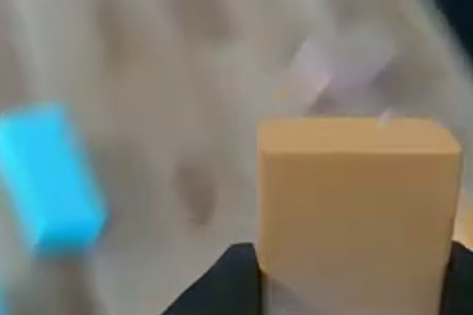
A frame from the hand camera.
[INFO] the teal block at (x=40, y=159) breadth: 3.6 centimetres
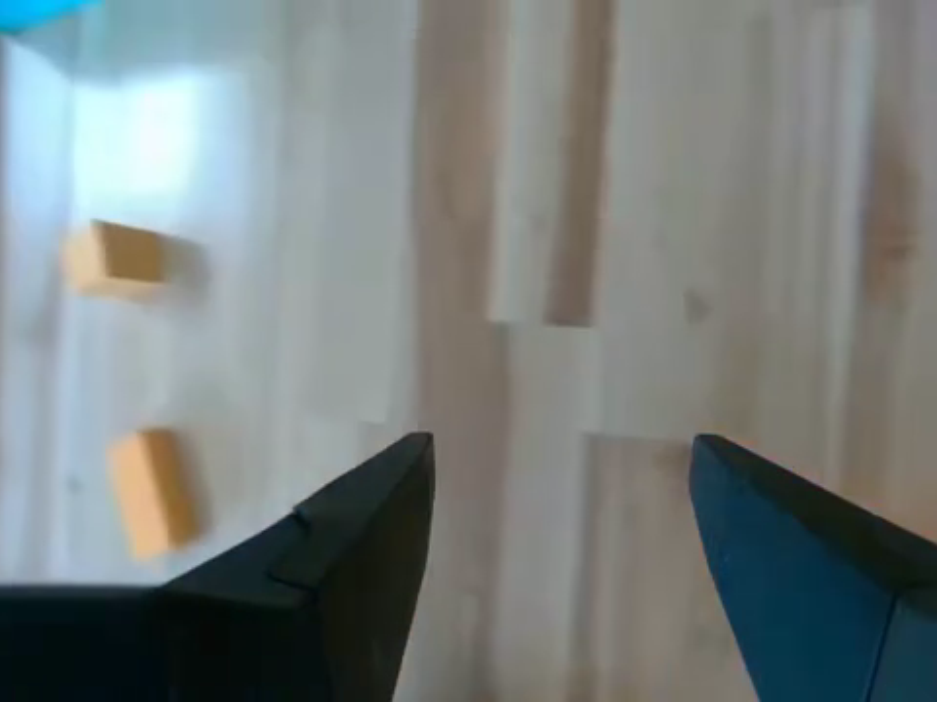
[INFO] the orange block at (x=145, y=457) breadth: 3.4 centimetres
